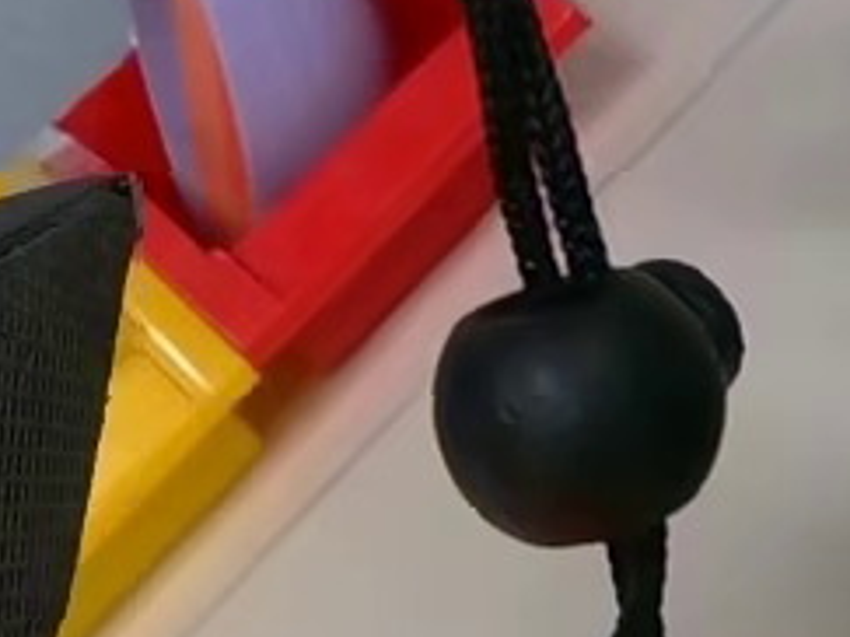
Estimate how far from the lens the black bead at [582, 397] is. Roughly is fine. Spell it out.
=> Nine centimetres
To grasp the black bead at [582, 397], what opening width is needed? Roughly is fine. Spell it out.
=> Two centimetres
